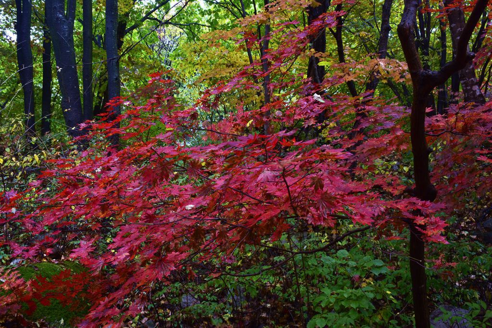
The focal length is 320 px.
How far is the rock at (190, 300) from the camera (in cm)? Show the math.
Edges: (180, 302), (200, 302)
True size ≈ 25.6 cm
Size in the image = 200 − 180 = 20 px
Depth = focal length × true size / size in the image = 320 × 25.6 / 20 = 409.6 cm
